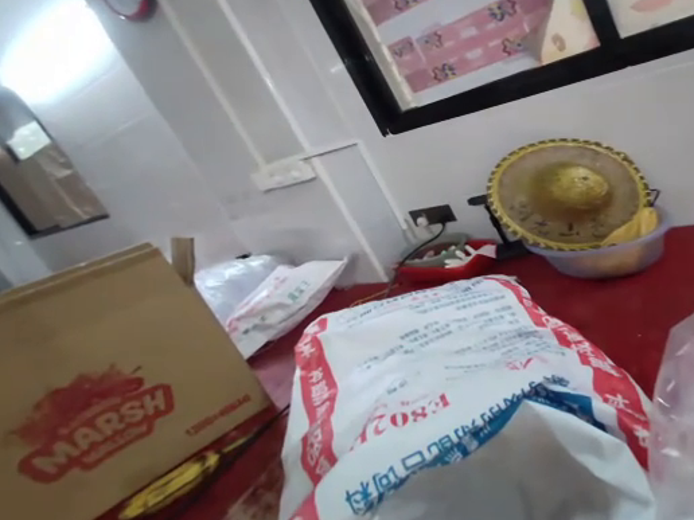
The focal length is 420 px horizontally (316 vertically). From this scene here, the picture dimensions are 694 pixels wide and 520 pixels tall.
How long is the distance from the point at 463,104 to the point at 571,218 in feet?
1.90

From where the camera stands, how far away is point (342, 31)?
3.938 feet

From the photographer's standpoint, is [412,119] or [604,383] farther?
[412,119]

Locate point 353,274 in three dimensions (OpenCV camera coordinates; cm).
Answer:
(3.4, 6.1, 162.1)

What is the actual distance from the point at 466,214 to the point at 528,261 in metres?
0.34

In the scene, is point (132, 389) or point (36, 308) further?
point (132, 389)

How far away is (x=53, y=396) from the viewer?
927 millimetres

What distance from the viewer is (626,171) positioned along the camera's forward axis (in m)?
0.97

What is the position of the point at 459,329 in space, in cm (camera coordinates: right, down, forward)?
(21.8, 17.0, 83.7)

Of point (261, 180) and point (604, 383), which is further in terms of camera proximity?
point (261, 180)

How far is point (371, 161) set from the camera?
4.817ft

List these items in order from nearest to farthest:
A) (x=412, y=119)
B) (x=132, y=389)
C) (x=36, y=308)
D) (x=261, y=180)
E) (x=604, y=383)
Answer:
(x=604, y=383), (x=36, y=308), (x=132, y=389), (x=412, y=119), (x=261, y=180)

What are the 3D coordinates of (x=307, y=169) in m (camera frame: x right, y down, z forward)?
(-0.128, -0.388, 1.342)

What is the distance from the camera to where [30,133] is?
17.965ft

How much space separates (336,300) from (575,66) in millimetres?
1268

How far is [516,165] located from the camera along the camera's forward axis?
1.04 m

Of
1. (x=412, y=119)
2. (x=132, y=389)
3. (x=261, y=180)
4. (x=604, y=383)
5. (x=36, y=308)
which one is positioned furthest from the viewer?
(x=261, y=180)

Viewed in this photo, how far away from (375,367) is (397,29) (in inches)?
48.04

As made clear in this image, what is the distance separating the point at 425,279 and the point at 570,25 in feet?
3.37

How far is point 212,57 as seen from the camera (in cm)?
124.9

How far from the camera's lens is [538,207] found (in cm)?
99.7

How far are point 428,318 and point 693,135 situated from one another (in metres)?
0.87

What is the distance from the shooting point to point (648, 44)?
791 millimetres
